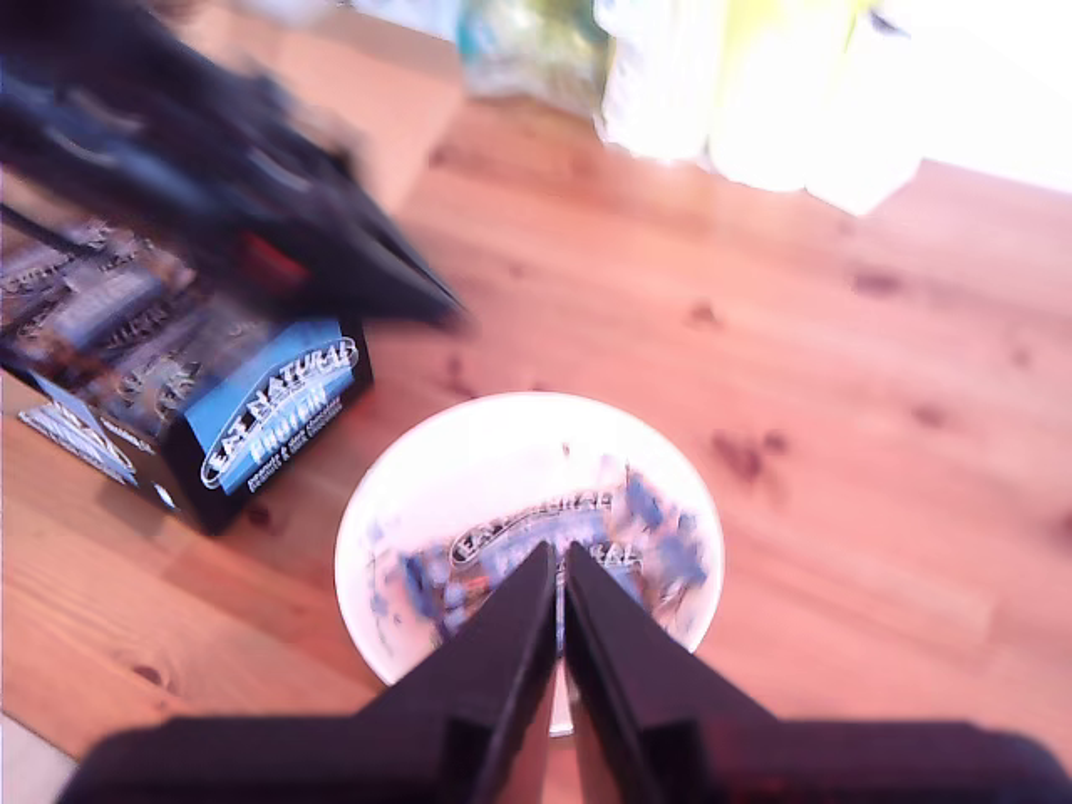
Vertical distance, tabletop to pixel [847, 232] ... 0.0 centimeters
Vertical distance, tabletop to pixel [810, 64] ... 10.9 centimeters
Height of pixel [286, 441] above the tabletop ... 2.2 centimeters
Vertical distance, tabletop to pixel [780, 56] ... 11.2 centimeters
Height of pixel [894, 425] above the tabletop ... 0.0 centimeters
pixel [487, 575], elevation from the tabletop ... 2.3 centimeters
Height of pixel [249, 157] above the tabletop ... 25.2 centimeters
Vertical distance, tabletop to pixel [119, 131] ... 26.3 centimeters
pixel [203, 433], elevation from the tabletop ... 7.3 centimeters
